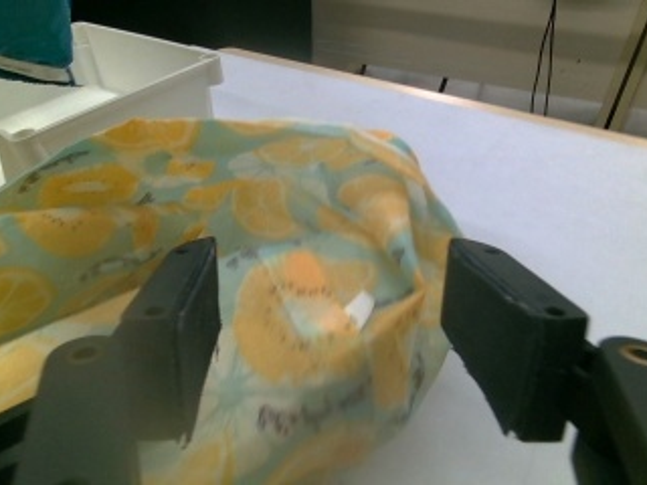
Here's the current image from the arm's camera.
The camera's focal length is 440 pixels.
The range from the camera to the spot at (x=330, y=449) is 12.5 centimetres.
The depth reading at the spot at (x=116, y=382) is 5.6 centimetres.
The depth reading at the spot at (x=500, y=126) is 41.6 centimetres.
